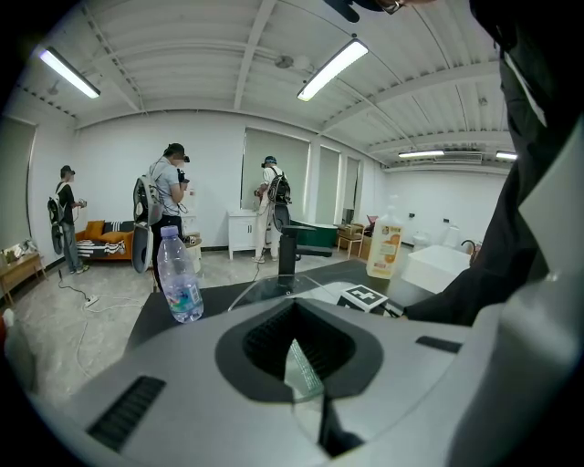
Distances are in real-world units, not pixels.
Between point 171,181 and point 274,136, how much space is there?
7.977 feet

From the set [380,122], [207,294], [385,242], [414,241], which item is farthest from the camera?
[414,241]

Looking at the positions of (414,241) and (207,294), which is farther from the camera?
(414,241)

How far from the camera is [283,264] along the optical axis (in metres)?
0.397

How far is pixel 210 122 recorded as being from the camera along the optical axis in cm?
192.9

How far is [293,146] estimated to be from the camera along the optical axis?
112.16 inches

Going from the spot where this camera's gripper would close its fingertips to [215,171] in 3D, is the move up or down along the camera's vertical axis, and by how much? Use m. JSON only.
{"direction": "up", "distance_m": 1.195}

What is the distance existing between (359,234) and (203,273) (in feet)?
9.495

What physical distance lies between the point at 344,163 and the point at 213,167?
3235mm

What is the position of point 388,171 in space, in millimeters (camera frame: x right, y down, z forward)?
(3407, -2186, 4109)

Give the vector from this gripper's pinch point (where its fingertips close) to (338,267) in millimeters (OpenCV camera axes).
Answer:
(189, 95, 451)

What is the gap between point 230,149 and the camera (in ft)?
7.375

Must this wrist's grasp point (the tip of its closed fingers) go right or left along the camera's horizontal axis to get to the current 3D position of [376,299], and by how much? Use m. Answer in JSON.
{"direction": "right", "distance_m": 0.136}

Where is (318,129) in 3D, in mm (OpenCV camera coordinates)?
(577, -2360, 2693)

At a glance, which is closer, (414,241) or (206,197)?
(206,197)

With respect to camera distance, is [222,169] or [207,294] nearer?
[207,294]

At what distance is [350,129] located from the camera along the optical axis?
2675mm

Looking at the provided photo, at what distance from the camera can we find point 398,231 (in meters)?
0.395

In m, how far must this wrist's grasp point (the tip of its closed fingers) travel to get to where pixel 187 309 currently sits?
0.262

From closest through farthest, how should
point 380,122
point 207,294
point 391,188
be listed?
point 207,294, point 380,122, point 391,188

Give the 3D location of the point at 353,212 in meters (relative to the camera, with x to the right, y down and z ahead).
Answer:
(1.916, -0.661, 4.109)

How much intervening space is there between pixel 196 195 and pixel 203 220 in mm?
474

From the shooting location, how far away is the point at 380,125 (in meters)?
2.246

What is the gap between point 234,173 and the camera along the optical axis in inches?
94.51

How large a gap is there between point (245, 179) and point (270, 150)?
0.831 m

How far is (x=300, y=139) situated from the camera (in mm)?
2848

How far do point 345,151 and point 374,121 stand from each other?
1.233 metres
